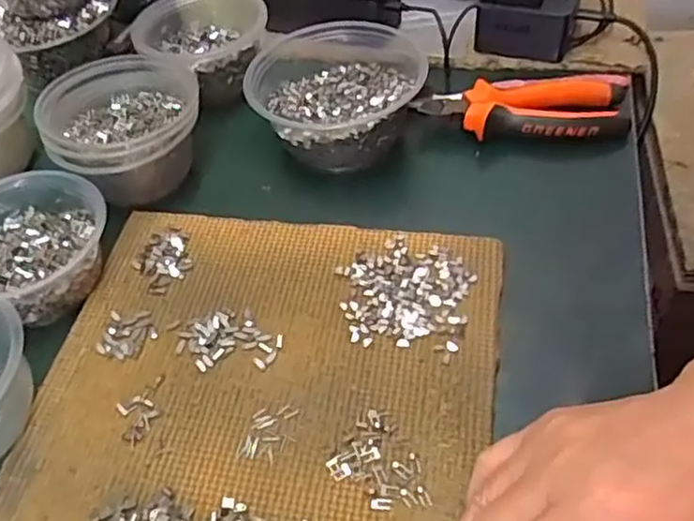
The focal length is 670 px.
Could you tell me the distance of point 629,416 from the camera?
27.9cm

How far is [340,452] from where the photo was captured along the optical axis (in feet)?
1.161

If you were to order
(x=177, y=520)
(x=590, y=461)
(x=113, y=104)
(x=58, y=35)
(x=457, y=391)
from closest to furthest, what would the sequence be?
(x=590, y=461) → (x=177, y=520) → (x=457, y=391) → (x=113, y=104) → (x=58, y=35)

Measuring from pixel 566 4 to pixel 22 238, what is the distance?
17.90 inches

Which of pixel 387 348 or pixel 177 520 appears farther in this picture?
pixel 387 348

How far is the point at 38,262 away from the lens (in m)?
0.421

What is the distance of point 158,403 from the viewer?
1.262ft

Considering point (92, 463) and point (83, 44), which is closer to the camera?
point (92, 463)

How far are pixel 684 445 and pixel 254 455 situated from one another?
0.676 ft

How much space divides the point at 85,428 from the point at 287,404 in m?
0.119

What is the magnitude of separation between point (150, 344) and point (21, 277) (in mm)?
95

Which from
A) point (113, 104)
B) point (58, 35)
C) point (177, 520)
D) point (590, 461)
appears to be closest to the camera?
point (590, 461)

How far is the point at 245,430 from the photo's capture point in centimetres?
37.0

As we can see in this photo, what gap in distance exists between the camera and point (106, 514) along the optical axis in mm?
341

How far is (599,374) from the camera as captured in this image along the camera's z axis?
394mm

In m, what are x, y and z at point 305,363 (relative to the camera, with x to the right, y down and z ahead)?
(-0.025, 0.061, 0.398)

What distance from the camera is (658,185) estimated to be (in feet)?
1.698

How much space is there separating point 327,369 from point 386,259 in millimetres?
89

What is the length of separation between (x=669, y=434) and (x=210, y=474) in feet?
0.725

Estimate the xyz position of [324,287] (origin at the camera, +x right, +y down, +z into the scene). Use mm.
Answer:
(-15, 17, 433)

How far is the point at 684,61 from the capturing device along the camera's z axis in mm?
598

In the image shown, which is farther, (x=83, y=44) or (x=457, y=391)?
(x=83, y=44)

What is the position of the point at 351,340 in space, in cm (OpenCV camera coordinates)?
(0.3, 4.8, 40.3)
